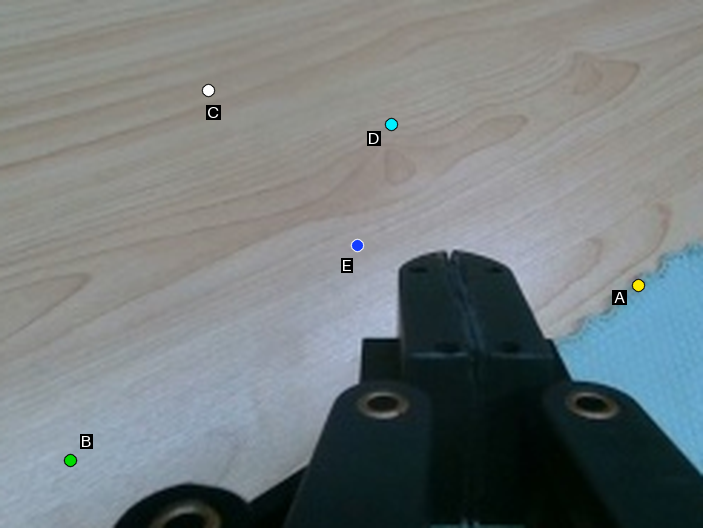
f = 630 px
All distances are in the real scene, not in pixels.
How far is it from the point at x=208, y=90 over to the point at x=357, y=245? 8.3 cm
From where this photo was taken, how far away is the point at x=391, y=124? 22.8 cm
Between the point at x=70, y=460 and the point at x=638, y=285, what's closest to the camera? the point at x=70, y=460
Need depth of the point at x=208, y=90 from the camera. 22.8 cm
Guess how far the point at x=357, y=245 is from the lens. 20.0 cm
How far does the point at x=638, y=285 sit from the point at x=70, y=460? 17.5 cm
